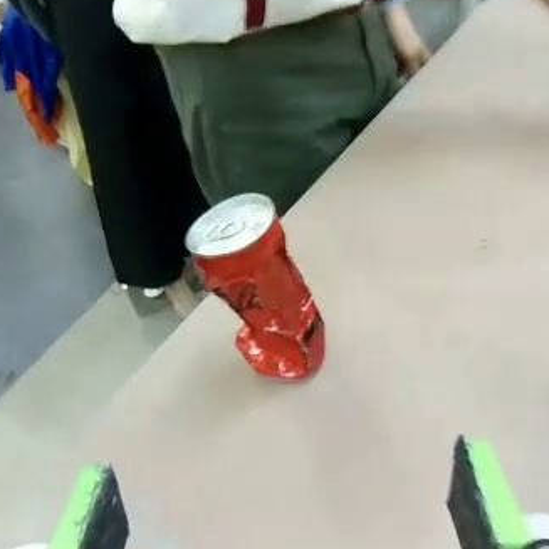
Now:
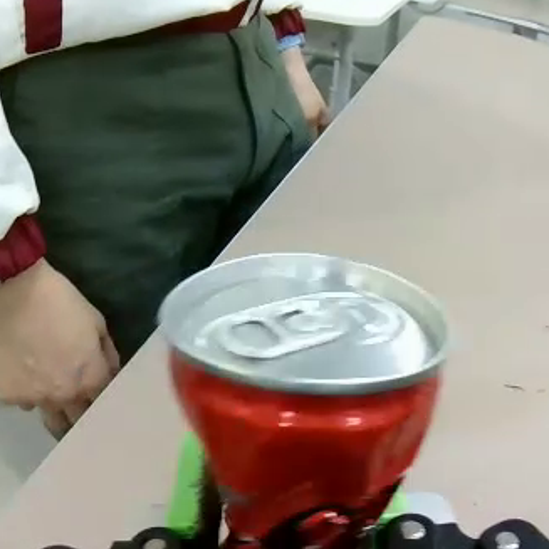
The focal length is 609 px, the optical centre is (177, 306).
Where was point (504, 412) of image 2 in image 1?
[472, 258]
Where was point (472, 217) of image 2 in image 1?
[490, 144]
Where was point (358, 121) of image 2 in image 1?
[426, 80]
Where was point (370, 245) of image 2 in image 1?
[412, 167]
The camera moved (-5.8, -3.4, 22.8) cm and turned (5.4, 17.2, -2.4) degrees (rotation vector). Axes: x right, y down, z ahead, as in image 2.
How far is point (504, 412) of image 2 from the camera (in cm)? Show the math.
Same point in image 1: (472, 258)
Lens distortion: too large to triangulate
Depth ≈ 24.3 cm
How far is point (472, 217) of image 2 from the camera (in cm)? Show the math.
Same point in image 1: (490, 144)
Lens distortion: too large to triangulate
Depth ≈ 36.7 cm
